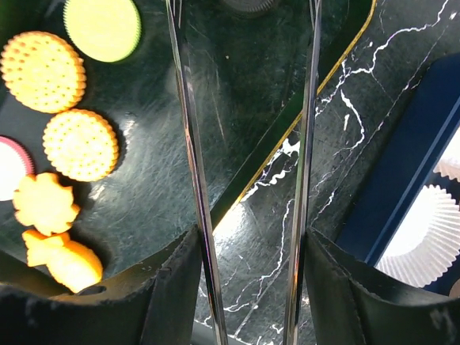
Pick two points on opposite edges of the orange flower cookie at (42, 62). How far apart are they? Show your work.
Real size ≈ 4.8 cm
Edges: (42, 32), (42, 111)
Size in the image = 111 - 32 = 79 px
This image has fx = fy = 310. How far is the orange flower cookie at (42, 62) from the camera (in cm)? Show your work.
Depth = focal length × real size / size in the image = 310 × 4.8 / 79 = 18.8 cm
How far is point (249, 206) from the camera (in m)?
0.233
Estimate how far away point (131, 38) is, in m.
0.189
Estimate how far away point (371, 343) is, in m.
0.062
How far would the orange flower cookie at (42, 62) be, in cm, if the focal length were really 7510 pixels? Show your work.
Depth = focal length × real size / size in the image = 7510 × 4.8 / 79 = 456.3 cm
